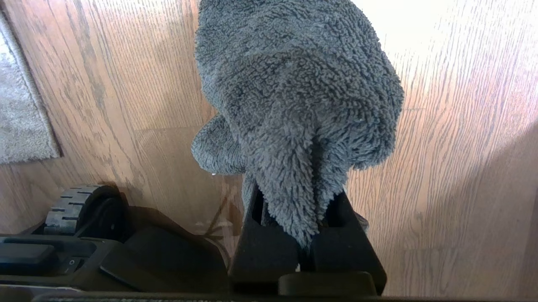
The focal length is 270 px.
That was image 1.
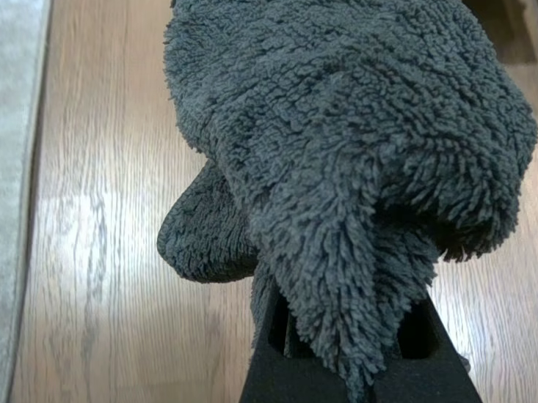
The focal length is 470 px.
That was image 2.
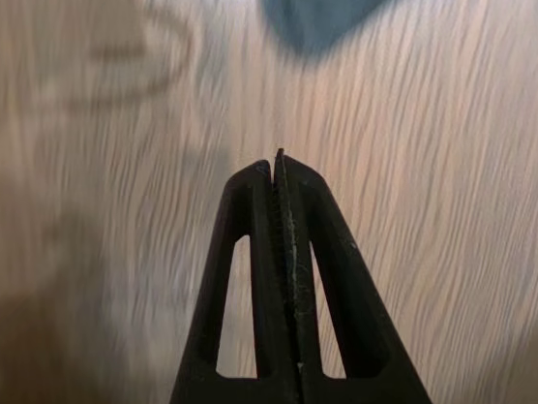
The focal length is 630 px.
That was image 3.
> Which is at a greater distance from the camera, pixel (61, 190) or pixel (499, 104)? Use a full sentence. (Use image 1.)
Of the two, pixel (61, 190) and pixel (499, 104), the farther is pixel (61, 190).
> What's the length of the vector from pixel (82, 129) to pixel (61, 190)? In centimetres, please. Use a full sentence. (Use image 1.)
In the real scene, pixel (82, 129) and pixel (61, 190) are separated by 15.3 centimeters, point to point.
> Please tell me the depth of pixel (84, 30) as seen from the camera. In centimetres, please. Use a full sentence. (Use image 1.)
The estimated depth of pixel (84, 30) from the camera is 41.8 centimeters.
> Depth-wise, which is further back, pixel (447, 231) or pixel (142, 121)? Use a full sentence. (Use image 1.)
Of pixel (447, 231) and pixel (142, 121), the more remote from the camera is pixel (447, 231).
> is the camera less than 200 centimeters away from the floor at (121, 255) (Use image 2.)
Yes
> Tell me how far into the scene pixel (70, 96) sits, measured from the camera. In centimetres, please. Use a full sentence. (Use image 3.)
Pixel (70, 96) lies at roughly 39.6 centimeters from the camera.
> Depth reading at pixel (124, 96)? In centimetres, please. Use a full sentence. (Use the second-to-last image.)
The depth of pixel (124, 96) is 83.2 centimeters.
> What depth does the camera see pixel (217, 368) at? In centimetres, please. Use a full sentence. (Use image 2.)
Pixel (217, 368) is at a depth of 66.4 centimeters.
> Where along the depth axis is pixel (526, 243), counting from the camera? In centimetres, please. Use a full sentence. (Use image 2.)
Pixel (526, 243) sits 71.1 centimeters from the camera.
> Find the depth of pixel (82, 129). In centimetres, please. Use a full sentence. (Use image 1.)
Pixel (82, 129) has a depth from the camera of 48.4 centimeters.
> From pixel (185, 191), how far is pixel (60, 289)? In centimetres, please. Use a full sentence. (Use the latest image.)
A string stretched from pixel (185, 191) to pixel (60, 289) would measure 12.3 centimeters.
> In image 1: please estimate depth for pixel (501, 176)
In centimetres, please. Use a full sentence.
Pixel (501, 176) has a depth from the camera of 50.6 centimeters.
